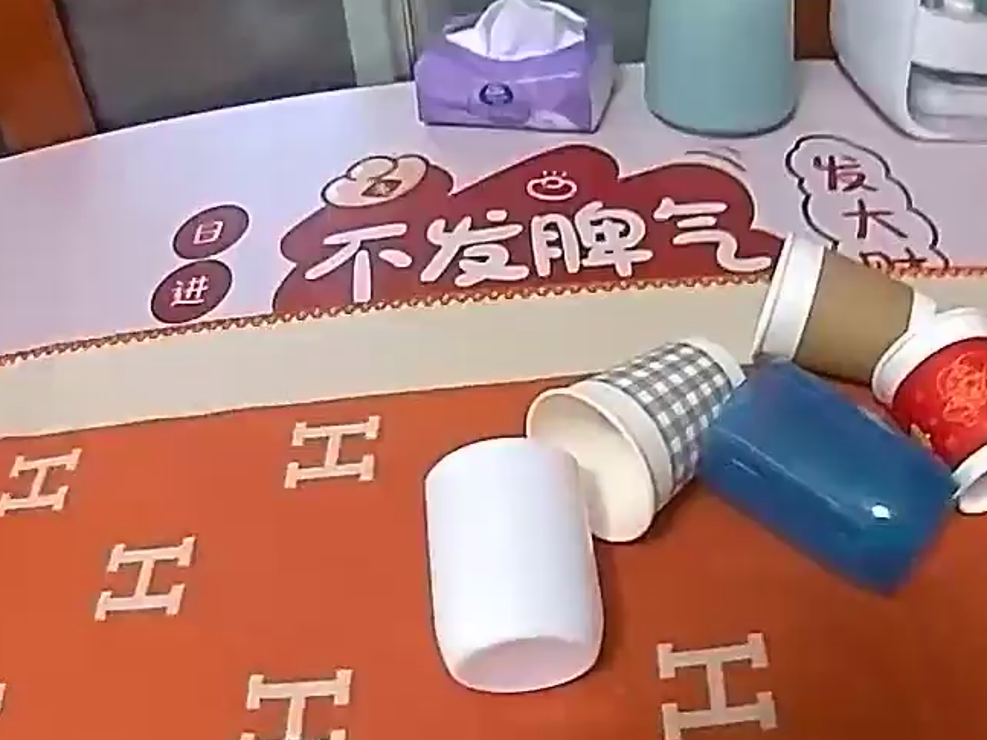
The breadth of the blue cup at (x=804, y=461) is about 6.6 cm.
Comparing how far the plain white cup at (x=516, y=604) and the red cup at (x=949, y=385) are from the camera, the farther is the red cup.
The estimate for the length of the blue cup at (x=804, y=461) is 10.5 cm.
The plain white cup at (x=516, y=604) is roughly 6.5 cm across.
